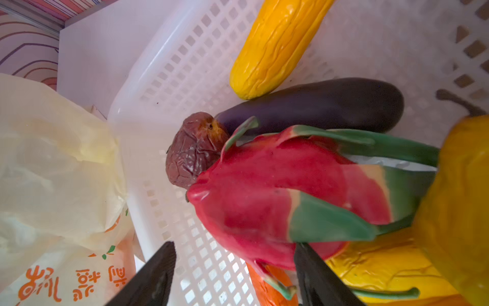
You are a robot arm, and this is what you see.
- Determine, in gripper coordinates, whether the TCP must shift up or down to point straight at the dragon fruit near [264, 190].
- Up.
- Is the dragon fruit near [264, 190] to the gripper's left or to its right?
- Right.
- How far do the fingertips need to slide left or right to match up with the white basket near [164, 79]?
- Left: 2.8 in.
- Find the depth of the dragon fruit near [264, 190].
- 3.6 in.
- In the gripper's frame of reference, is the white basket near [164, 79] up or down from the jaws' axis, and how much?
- Up: 2.8 in.
